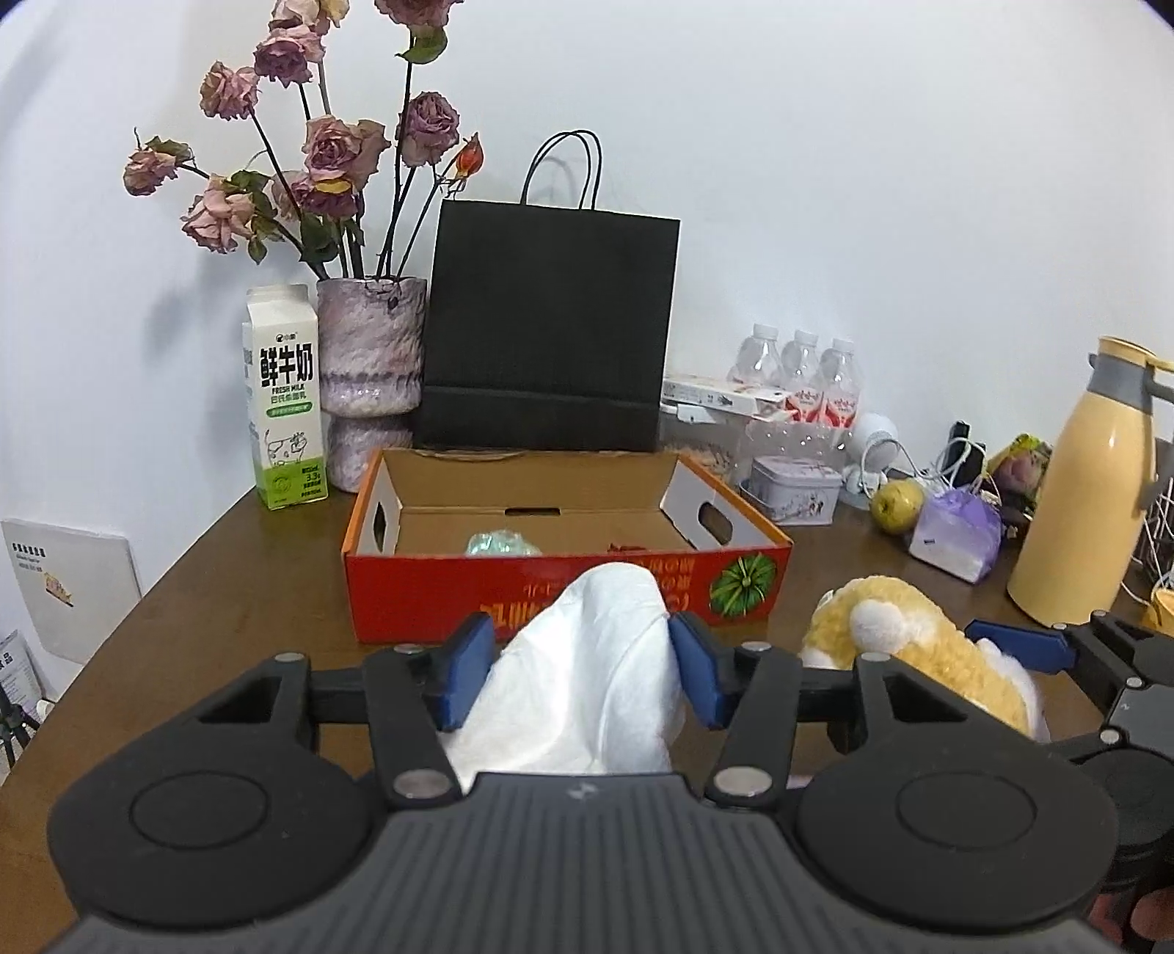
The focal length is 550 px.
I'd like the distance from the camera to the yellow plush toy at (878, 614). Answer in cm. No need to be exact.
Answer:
16 cm
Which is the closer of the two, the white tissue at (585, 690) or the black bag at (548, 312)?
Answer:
the white tissue
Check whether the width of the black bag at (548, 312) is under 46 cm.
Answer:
yep
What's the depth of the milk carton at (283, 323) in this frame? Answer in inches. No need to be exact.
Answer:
19 in
